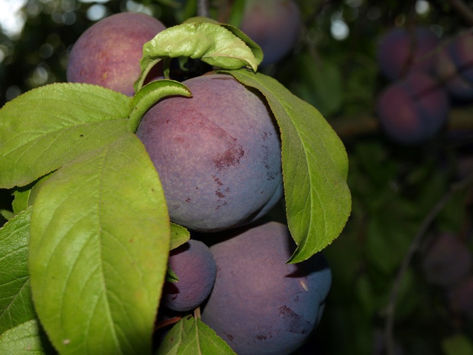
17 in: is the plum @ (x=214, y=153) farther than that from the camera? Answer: No.
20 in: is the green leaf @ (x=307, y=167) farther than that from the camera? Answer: No.
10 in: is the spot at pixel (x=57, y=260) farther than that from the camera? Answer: No.
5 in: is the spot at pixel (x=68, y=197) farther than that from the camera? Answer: Yes.
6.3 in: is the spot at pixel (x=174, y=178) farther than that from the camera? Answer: Yes.
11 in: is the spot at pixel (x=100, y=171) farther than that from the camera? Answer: No.
